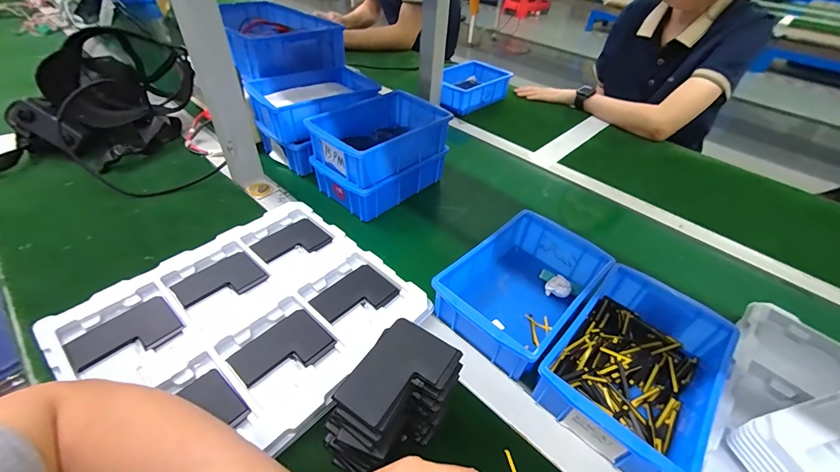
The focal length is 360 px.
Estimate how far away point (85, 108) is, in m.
0.580
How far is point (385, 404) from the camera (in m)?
0.275
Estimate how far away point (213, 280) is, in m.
0.437
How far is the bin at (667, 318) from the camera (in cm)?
37.5
